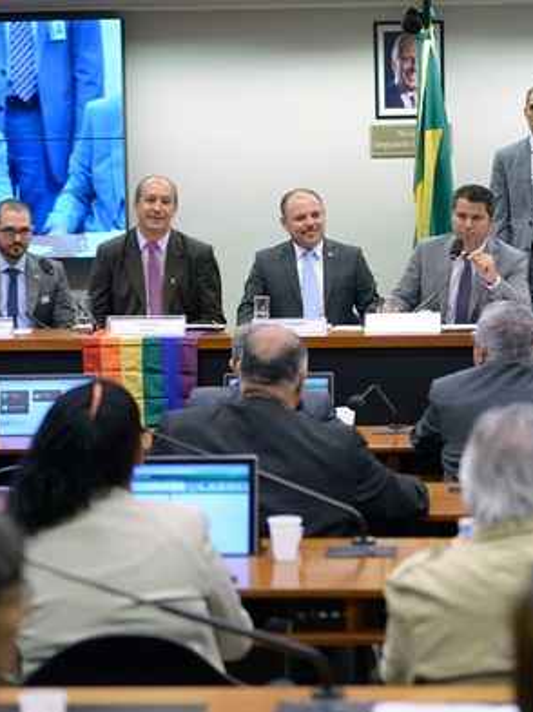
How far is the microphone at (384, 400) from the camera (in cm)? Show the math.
Opposite edges: (348, 397), (405, 427)
True size across the view: about 25.6 cm
Size in pixels = sqrt((405 - 348)^2 + (427 - 397)^2) = 64 px
Focal length: about 1610 px
Distance = focal length * true size / size in pixels = 1610 * 25.6 / 64 = 644.0 cm
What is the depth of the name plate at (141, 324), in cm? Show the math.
Opposite edges: (105, 325), (187, 325)
True size across the view: about 36.5 cm
Size in pixels = 187 - 105 = 82 px
Distance = focal length * true size / size in pixels = 1610 * 36.5 / 82 = 716.6 cm
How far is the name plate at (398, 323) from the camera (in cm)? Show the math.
Opposite edges: (364, 324), (441, 322)
True size across the view: about 34.8 cm
Size in pixels = sqrt((441 - 364)^2 + (324 - 322)^2) = 77 px
Distance = focal length * true size / size in pixels = 1610 * 34.8 / 77 = 727.6 cm
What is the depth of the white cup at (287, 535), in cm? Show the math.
Opposite edges: (285, 514), (285, 561)
True size across the view: about 11.3 cm
Size in pixels = 561 - 514 = 47 px
Distance = focal length * true size / size in pixels = 1610 * 11.3 / 47 = 387.1 cm
